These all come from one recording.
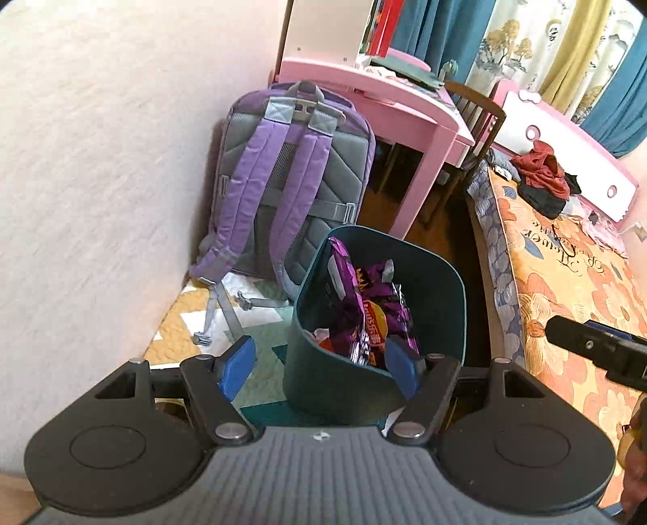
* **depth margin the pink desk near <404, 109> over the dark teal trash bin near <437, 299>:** 235 millimetres
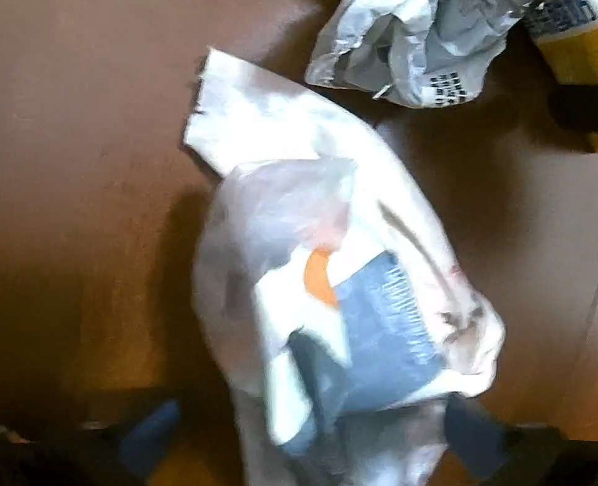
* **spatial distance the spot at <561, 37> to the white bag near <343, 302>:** 135 millimetres
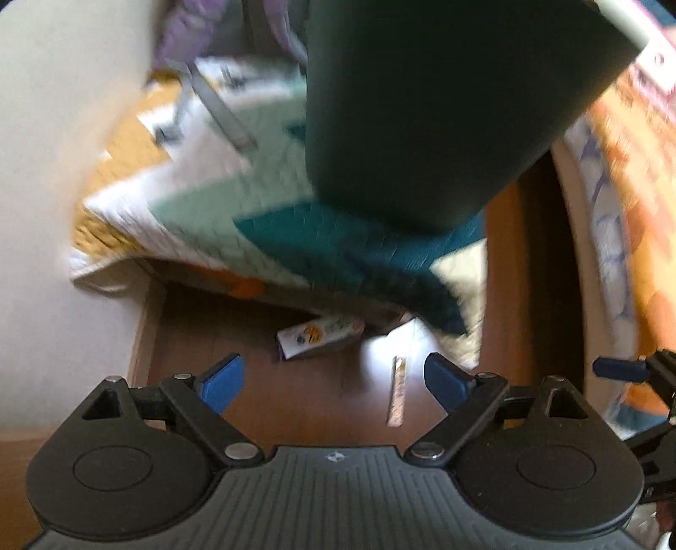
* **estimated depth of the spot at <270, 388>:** 608 millimetres
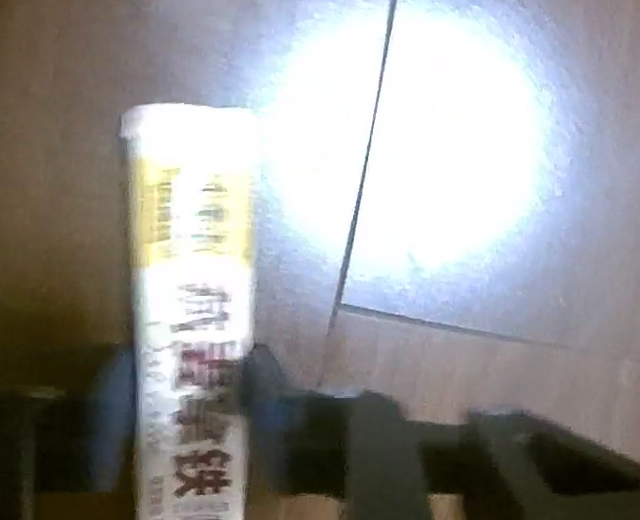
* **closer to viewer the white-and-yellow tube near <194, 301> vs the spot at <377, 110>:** The white-and-yellow tube near <194, 301>
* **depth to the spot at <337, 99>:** 164 millimetres
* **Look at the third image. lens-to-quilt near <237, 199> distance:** 301 millimetres
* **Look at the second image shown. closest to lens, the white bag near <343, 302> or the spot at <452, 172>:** The white bag near <343, 302>
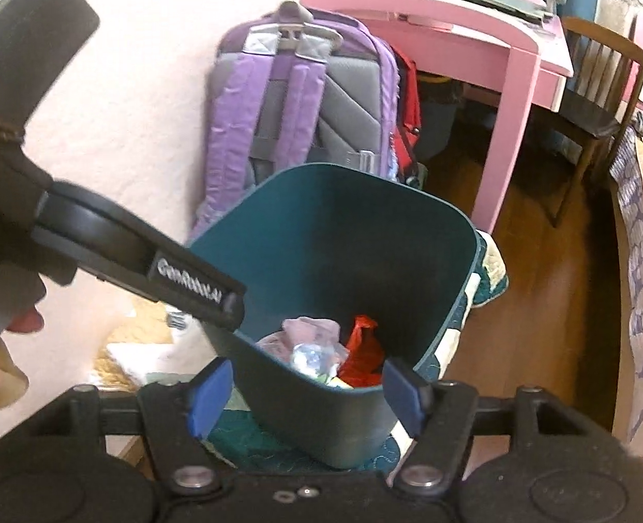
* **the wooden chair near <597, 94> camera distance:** 1196 millimetres
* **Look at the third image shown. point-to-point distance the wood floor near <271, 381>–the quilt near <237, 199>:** 423 millimetres
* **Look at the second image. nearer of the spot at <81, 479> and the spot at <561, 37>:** The spot at <81, 479>
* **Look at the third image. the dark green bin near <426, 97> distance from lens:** 185 millimetres
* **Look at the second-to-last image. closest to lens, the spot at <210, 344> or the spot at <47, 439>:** The spot at <47, 439>
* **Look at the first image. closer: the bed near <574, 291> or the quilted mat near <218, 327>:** The quilted mat
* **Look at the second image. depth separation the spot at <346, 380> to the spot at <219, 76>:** 28 millimetres
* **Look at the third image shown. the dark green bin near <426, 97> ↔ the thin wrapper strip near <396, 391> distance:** 595 millimetres
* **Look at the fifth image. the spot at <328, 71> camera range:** 482 millimetres
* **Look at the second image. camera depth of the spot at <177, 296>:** 141 millimetres
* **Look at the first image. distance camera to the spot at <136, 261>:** 437 millimetres
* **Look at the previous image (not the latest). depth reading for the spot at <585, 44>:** 181 millimetres
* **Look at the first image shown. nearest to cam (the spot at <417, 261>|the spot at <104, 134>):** The spot at <104, 134>
